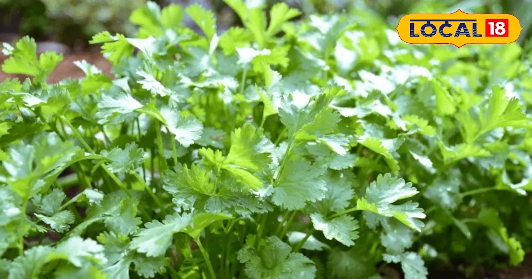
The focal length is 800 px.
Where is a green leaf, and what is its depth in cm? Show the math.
Pixel: (390, 196)
Opposite edges: (368, 187), (424, 218)
Span in the image = √((424 − 368)² + (218 − 187)²) = 64 px
True span ≈ 4.0 cm
Distance = focal length × true span / span in the image = 800 × 4.0 / 64 = 50.0 cm
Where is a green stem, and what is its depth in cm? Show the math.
Pixel: (102, 166)
Opposite edges: (61, 116), (150, 220)
Span in the image = √((150 − 61)² + (220 − 116)²) = 137 px
True span ≈ 8.9 cm
Distance = focal length × true span / span in the image = 800 × 8.9 / 137 = 52.0 cm
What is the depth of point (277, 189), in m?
0.49
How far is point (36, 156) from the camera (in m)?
0.43
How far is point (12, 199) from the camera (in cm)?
44.1
